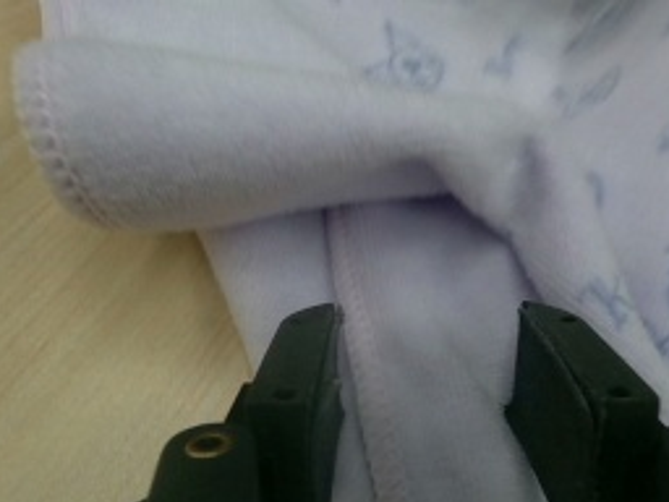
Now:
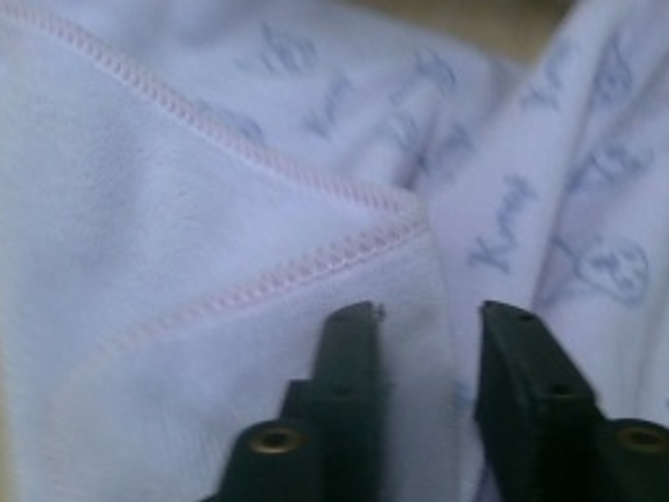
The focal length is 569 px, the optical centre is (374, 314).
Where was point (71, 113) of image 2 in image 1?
out of view
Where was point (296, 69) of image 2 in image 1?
out of view
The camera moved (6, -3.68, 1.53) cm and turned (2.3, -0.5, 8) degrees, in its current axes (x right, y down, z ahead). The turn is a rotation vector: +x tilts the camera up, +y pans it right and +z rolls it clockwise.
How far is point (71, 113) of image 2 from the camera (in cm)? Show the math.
Match in image 1: out of view, so can't triangulate
Depth ~ 14.0 cm
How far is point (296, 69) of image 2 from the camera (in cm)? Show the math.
Match in image 1: out of view, so can't triangulate
Depth ~ 19.7 cm
